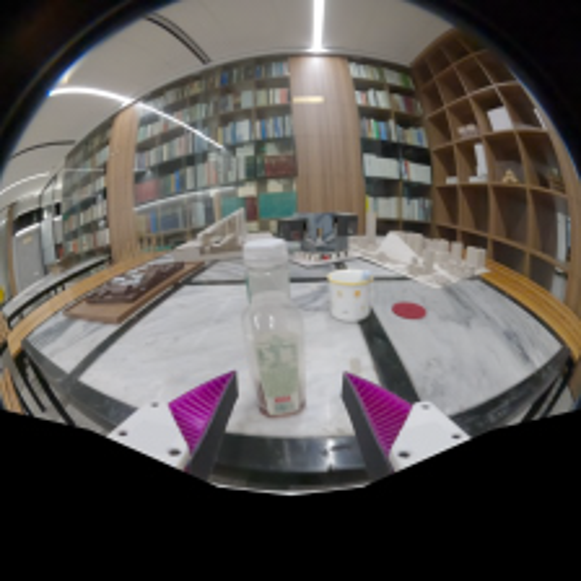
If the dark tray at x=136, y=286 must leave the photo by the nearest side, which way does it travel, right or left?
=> Left
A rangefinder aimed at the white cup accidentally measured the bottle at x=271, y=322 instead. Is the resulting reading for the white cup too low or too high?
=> Too low
